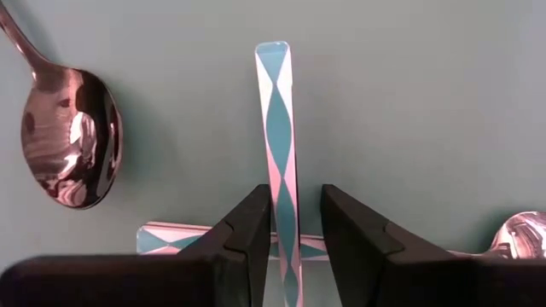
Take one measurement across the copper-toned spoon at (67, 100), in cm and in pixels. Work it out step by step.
Actual span ≈ 2.9 cm
Opposite edges: (24, 108), (109, 93)
Span in the image = √((109 - 24)² + (108 - 93)²) = 86 px
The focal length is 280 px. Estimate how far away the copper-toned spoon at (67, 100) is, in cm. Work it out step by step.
Depth = focal length · actual span / span in the image = 280 · 2.9 / 86 = 9.4 cm
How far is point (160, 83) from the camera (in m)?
0.109
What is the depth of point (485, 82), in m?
0.107
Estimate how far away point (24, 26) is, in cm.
10.9
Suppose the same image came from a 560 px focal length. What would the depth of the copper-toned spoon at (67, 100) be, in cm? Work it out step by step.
Depth = focal length · actual span / span in the image = 560 · 2.9 / 86 = 18.9 cm
